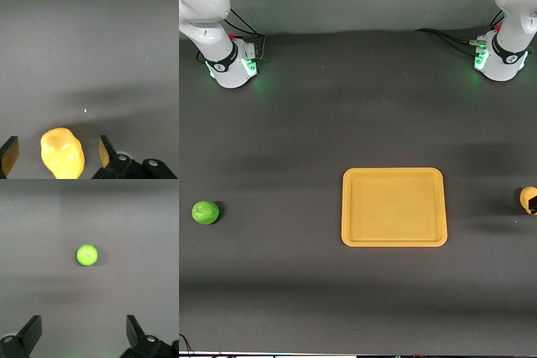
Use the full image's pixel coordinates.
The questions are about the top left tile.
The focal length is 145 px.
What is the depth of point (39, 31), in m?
0.257
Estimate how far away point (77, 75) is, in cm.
26.4
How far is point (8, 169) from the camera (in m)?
0.126
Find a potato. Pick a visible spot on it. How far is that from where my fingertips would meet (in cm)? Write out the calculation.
Where the fingertips would meet: pixel (59, 145), depth ≈ 16.4 cm
Potato: pixel (62, 153), depth ≈ 22.4 cm
Ahead = object depth - fingertip depth = 22.4 - 16.4 = 6.0 cm
Right of the fingertips ≈ 0.0 cm
Down from the fingertips ≈ 3.4 cm
Distance = sqrt(ahead^2 + right^2 + down^2) = sqrt(6.0^2 + 0.0^2 + 3.4^2) = 6.9 cm
